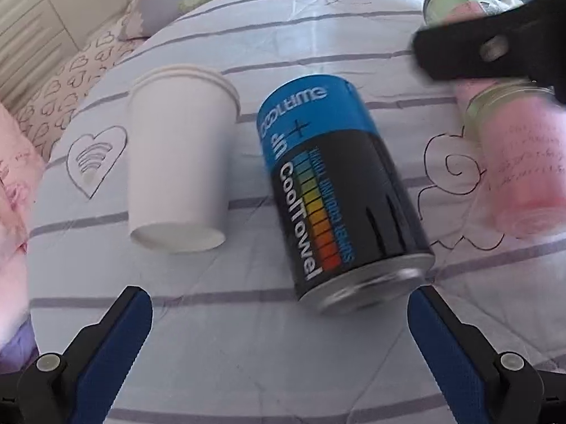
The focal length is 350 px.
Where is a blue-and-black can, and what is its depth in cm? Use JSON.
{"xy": [355, 239], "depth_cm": 12.8}
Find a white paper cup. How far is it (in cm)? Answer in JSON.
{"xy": [183, 108], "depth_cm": 17.7}
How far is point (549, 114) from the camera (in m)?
0.14
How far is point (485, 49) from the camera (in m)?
0.07
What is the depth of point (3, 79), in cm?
125.6
